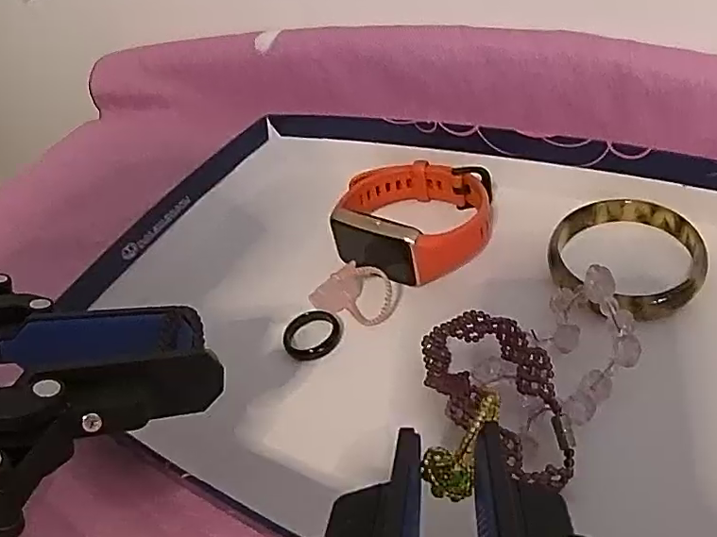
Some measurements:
Query: Does the orange watch seen at (416,257) surpass 10 centimetres in width?
[a] Yes [b] No
Result: b
Query: Depth of the orange watch seen at (416,257) from the viewer?
[a] 13 centimetres [b] 21 centimetres
Result: b
